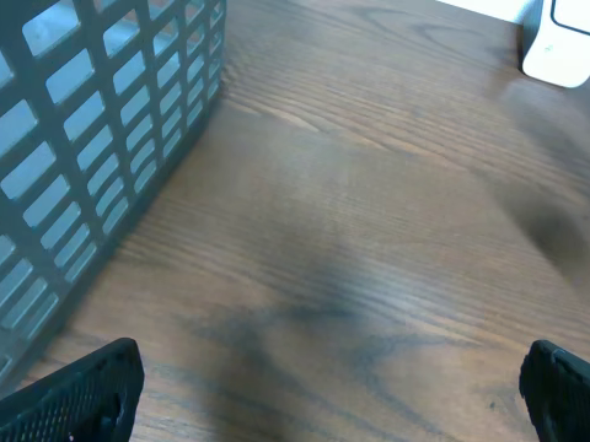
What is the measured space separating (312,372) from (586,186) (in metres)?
0.357

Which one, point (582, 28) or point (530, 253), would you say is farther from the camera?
point (582, 28)

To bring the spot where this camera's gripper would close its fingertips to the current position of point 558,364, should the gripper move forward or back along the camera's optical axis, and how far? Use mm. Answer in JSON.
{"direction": "back", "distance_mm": 17}

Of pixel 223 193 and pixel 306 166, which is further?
pixel 306 166

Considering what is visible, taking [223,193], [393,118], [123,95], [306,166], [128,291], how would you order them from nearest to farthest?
[123,95]
[128,291]
[223,193]
[306,166]
[393,118]

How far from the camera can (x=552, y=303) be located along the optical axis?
12.74 inches

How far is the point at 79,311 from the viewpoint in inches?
11.03

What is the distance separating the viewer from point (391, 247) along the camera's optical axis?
1.099ft

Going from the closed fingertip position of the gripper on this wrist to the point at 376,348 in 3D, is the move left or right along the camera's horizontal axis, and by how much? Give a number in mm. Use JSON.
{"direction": "right", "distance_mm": 53}

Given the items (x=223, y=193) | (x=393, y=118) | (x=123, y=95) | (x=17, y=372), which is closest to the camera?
(x=123, y=95)

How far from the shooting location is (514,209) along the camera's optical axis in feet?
1.225

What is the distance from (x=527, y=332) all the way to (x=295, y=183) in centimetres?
23.1

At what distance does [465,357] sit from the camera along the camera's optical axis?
0.292 m

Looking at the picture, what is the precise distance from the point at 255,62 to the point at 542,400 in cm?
42.6

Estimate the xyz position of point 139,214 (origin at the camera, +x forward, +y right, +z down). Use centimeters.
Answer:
(31.8, -11.9, -0.5)

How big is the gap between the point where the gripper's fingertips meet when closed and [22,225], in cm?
16.0

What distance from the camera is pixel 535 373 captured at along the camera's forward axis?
8.7cm

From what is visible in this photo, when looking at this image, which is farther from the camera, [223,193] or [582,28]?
[582,28]

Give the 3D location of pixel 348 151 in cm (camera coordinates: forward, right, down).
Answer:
(38.6, 5.3, -6.8)

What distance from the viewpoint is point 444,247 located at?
341 mm

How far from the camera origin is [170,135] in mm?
298

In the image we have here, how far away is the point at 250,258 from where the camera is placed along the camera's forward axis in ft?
1.034

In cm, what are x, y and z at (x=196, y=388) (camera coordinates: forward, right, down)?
(26.3, -6.3, 10.8)

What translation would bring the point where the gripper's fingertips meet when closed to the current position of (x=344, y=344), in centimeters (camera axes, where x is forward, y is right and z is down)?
(19.3, 2.9, 5.6)

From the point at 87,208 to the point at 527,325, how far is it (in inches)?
13.00

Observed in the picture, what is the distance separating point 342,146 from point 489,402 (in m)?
0.252

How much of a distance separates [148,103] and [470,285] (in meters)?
0.277
